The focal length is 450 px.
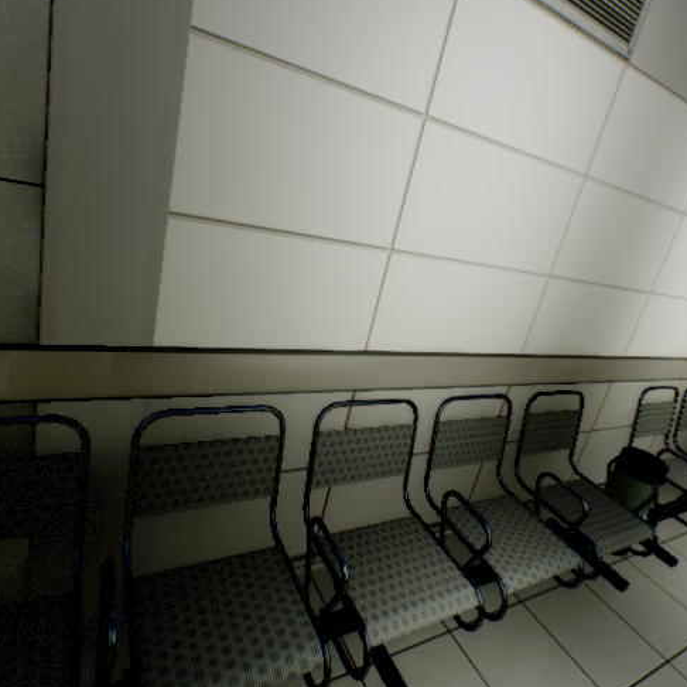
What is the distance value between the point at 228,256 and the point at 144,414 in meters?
0.60

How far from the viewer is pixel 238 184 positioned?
140 centimetres

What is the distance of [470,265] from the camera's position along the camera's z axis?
1.98 m

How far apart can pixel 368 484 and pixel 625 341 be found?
1927 millimetres

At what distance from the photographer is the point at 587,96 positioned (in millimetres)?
1903

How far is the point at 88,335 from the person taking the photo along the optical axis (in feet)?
4.46

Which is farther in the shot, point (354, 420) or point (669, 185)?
point (669, 185)

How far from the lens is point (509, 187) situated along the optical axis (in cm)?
191

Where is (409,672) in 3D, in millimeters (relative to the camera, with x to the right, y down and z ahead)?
(273, 1343, 1932)

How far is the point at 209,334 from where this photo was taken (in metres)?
1.56

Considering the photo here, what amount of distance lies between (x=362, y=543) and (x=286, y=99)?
5.46 ft

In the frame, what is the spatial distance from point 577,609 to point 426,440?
1218 mm

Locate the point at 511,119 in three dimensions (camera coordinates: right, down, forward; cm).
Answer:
(68, -91, 177)

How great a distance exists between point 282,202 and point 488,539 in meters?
1.50

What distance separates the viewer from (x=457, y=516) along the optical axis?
2.17 meters

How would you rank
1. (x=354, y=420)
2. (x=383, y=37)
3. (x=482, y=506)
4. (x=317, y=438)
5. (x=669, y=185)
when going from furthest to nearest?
(x=669, y=185) > (x=482, y=506) > (x=354, y=420) > (x=317, y=438) > (x=383, y=37)

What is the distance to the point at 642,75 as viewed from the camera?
2.00 meters

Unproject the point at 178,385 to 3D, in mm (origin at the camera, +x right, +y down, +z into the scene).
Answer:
(-547, 135, 1535)

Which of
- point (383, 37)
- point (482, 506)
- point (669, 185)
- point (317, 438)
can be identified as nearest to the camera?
point (383, 37)

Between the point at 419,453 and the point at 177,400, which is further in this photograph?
the point at 419,453

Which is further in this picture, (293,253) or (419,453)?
(419,453)

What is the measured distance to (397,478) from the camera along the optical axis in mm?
2341

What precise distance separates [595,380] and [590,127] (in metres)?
1.52
